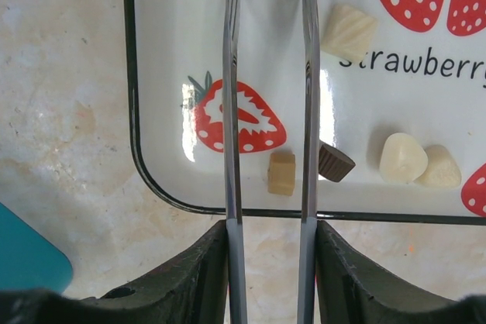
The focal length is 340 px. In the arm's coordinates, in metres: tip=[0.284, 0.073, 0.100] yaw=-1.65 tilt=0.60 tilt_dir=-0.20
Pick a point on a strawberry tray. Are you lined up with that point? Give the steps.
Strawberry tray: pixel (139, 147)
Spot straight below the gripper: (266, 184)
Offset right in the picture ≈ -0.076 m
Offset up in the picture ≈ 0.023 m
Picture right, in the arm's axes = (cos(yaw), sin(yaw)) = (cos(-1.65), sin(-1.65)) = (-0.079, -0.997)
Picture up, in the arm's axes = (-sin(yaw), cos(yaw)) = (0.997, -0.079)
Move = offset right × picture right + offset up × picture up = -0.076 × (-0.079, -0.997) + 0.023 × (0.997, -0.079) = (0.029, 0.074) m
Target = tip + move = (0.284, 0.073) + (0.029, 0.074) = (0.313, 0.147) m
Distance to move = √(0.029² + 0.074²) = 0.079 m
Lined up (within 0.02 m)? 0.079 ≥ 0.02, so no
